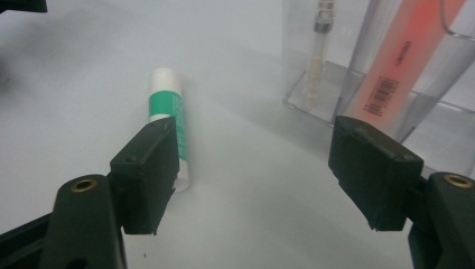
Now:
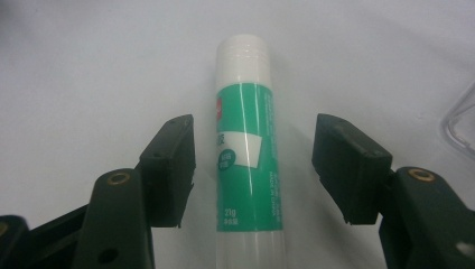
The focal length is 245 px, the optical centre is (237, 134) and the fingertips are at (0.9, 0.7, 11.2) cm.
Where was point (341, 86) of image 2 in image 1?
[228, 90]
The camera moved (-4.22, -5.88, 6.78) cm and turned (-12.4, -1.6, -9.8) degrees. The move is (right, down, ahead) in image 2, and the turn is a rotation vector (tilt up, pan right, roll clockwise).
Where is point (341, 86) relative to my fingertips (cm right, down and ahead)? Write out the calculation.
Same point in image 1: (228, 90)
Lens distortion: small
Corrected for the turn = (228, 90) rotated by (12.4, 1.6, 9.8) degrees = (247, 32)
Shift in x = 247 - 341 = -94 px
Pixels from centre = 247 - 237 = 10 px
Depth = (focal length * move right - pixels from centre * move ahead) / shift = (245 * (-4.22) - 10 * 6.78) / (-94) = (-1033.9 - 67.8) / (-94) = -1101.7 / (-94) = 11.7 cm
Right of the camera = (x - centre x) * depth / focal length = (341 - 237) * 11.7 / 245 = 5.0 cm
Down from the camera = (y - centre y) * depth / focal length = (86 - 134) * 11.7 / 245 = -2.3 cm
From the fingertips = (right, down, depth) - fingertips = (5.0, -2.3, 11.7) - (0.9, 0.7, 11.2) = (4.1, -3.0, 0.5) cm
Is that point where the fingertips would close? no
